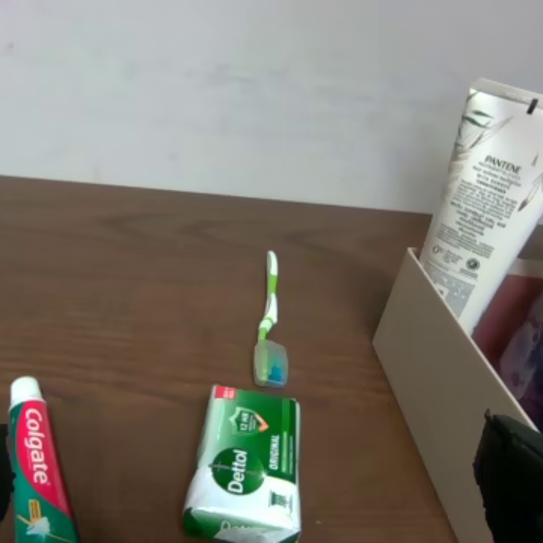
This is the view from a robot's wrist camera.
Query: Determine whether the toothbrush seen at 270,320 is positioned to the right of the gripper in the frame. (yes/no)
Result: Yes
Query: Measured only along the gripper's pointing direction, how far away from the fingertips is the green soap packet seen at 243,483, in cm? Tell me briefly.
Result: Close to 10.3 centimeters.
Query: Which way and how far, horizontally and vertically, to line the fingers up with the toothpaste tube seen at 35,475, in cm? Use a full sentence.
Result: The move is 10.0 centimeters to the left and 12.7 centimeters down.
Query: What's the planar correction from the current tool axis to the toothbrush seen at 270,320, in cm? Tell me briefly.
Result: It's 2.9 centimeters to the right and 14.2 centimeters down.
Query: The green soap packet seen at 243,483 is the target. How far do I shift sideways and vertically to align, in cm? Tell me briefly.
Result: I'd say 0.5 centimeters to the right and 13.1 centimeters down.
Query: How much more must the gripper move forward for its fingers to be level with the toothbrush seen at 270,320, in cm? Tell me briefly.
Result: I'd say 27.7 centimeters.
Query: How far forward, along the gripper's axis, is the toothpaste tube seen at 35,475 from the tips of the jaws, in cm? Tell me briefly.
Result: 10.3 centimeters or so.
